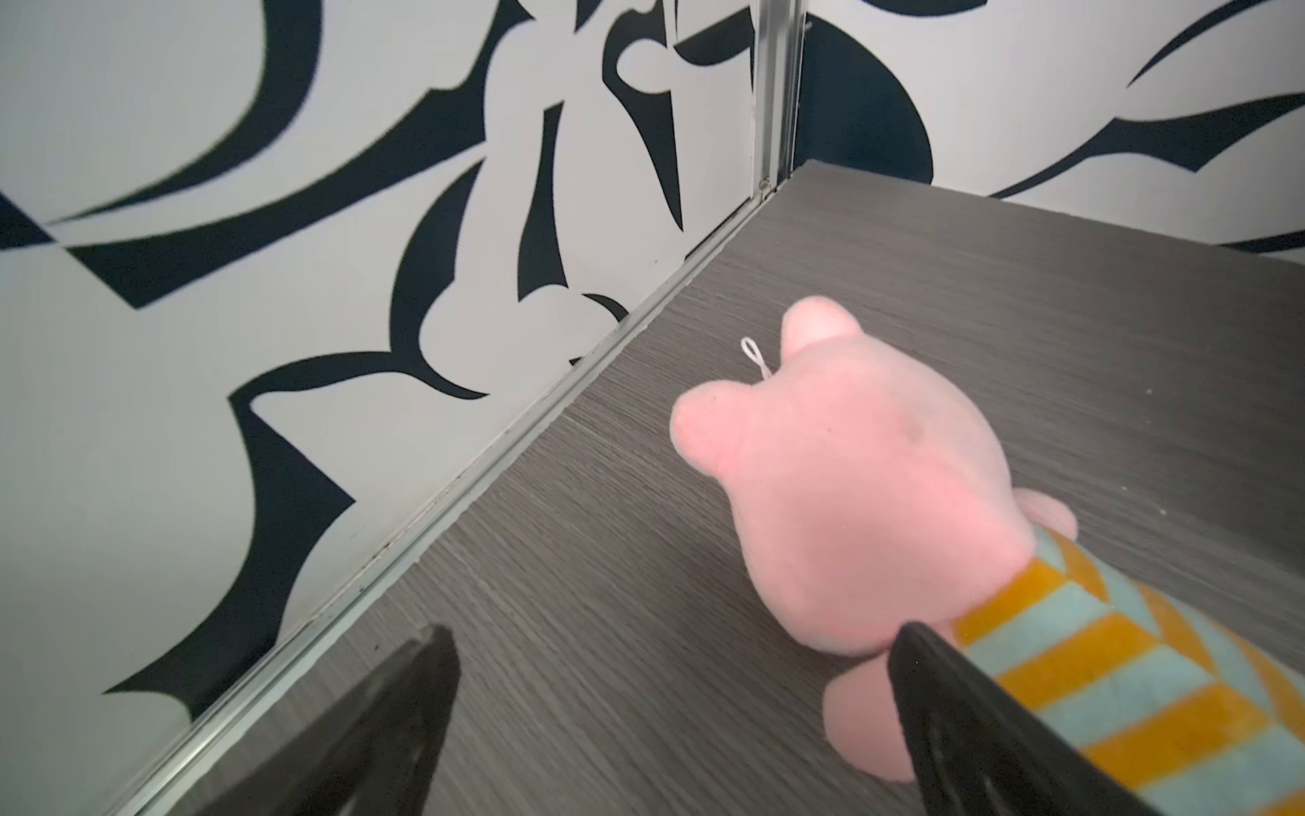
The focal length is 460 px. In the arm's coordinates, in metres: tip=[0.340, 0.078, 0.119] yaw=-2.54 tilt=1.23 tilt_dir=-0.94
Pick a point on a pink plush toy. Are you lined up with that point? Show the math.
Pink plush toy: at (845, 494)
Spot straight below the gripper: (685, 741)
Offset right in the picture ≈ 0.054 m
Offset up in the picture ≈ 0.048 m
Picture right, in the arm's axes = (cos(yaw), sin(yaw)) = (cos(-2.54), sin(-2.54)) = (-0.824, -0.566)
Picture up, in the arm's axes = (-sin(yaw), cos(yaw)) = (0.566, -0.824)
Move = offset right * picture right + offset up * picture up = 0.054 * (-0.824, -0.566) + 0.048 * (0.566, -0.824) = (-0.017, -0.070) m
Target = tip + move = (0.340, 0.078) + (-0.017, -0.070) = (0.323, 0.008) m
Length of the move = sqrt((-0.017)^2 + (-0.070)^2) = 0.072 m
Lined up (within 0.02 m)? 0.072 >= 0.02, so no
